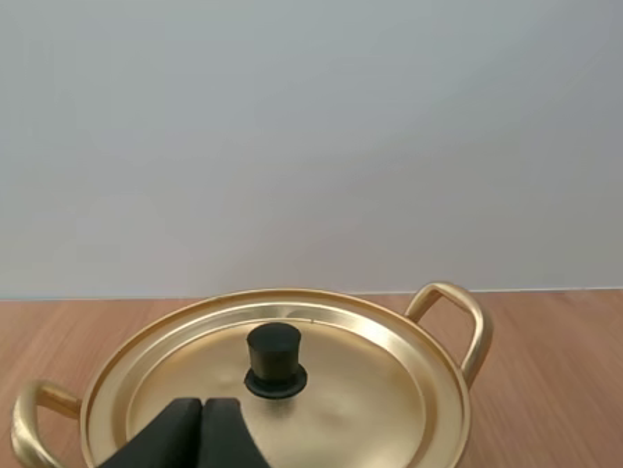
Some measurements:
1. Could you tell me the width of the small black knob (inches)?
0.8 in
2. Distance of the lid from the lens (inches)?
8.7 in
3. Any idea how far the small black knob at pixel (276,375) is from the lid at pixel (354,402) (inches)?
1.3 in
